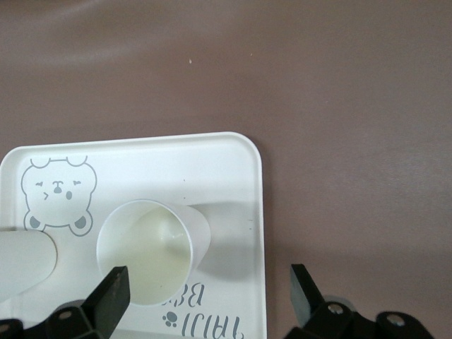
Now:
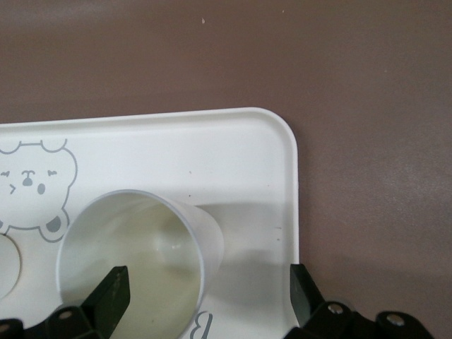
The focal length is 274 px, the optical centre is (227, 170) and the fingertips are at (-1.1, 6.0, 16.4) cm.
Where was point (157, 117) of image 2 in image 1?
[157, 139]
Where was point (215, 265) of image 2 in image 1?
[203, 249]
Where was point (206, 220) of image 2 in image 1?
[196, 217]
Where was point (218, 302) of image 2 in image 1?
[207, 276]
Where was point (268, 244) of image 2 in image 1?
[243, 232]
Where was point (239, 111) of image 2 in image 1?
[219, 134]
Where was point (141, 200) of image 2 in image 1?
[149, 204]
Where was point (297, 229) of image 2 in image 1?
[262, 220]
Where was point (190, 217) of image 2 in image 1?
[184, 215]
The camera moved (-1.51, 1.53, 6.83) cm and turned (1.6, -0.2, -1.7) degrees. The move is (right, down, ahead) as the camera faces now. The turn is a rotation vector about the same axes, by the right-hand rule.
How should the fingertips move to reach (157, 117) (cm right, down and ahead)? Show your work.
In image 1: (157, 139)
Lens distortion: small
Corrected for the turn = (157, 139) rotated by (-1.6, 0.2, 1.7) degrees = (159, 145)
Parallax in y = 145 - 117 = 28 px
Pixels from centre = 145 - 170 = -25 px
Depth = (focal length * move down - pixels from centre * move ahead) / parallax = (274 * 1.53 - (-25) * 6.83) / 28 = (419.22 - (-170.75)) / 28 = 589.97 / 28 = 21.1 cm
Right of the camera = (x - centre x) * depth / focal length = (157 - 227) * 21.1 / 274 = -5.4 cm
Down from the camera = (y - centre y) * depth / focal length = (117 - 170) * 21.1 / 274 = -4.1 cm
Offset = (right, down, depth) - fingertips = (-5.4, -4.1, 21.1) - (-1.1, 6.0, 16.4) = (-4.3, -10.1, 4.7) cm
Would closing now pinch that exact spot? no
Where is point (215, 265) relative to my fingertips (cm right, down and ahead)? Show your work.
In image 1: (203, 249)
Lens distortion: small
Corrected for the turn = (203, 249) rotated by (-1.6, 0.2, 1.7) degrees = (201, 257)
Parallax in x = 201 - 215 = -14 px
Pixels from centre = 201 - 227 = -26 px
Depth = (focal length * move right - pixels from centre * move ahead) / parallax = (274 * (-1.51) - (-26) * 6.83) / (-14) = (-413.74 - (-177.58)) / (-14) = -236.16 / (-14) = 16.9 cm
Right of the camera = (x - centre x) * depth / focal length = (215 - 227) * 16.9 / 274 = -0.7 cm
Down from the camera = (y - centre y) * depth / focal length = (265 - 170) * 16.9 / 274 = 5.9 cm
Offset = (right, down, depth) - fingertips = (-0.7, 5.9, 16.9) - (-1.1, 6.0, 16.4) = (0.4, -0.1, 0.5) cm
Would closing now pinch that exact spot? maybe
